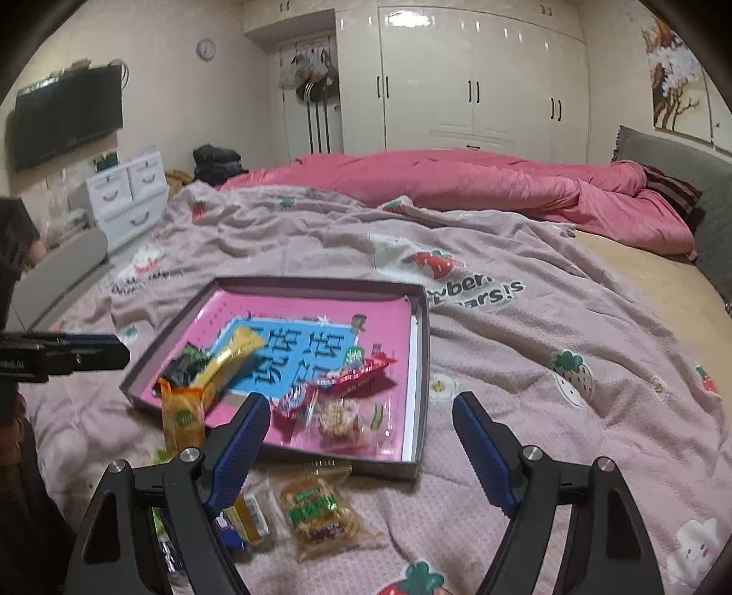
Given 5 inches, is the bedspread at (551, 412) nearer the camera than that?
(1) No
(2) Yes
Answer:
1
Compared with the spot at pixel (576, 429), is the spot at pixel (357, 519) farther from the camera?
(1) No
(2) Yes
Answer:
1
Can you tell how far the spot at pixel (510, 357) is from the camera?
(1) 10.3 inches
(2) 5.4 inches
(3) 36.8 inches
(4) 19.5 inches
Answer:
1
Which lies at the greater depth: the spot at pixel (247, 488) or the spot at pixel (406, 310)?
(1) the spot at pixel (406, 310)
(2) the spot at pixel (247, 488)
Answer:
1
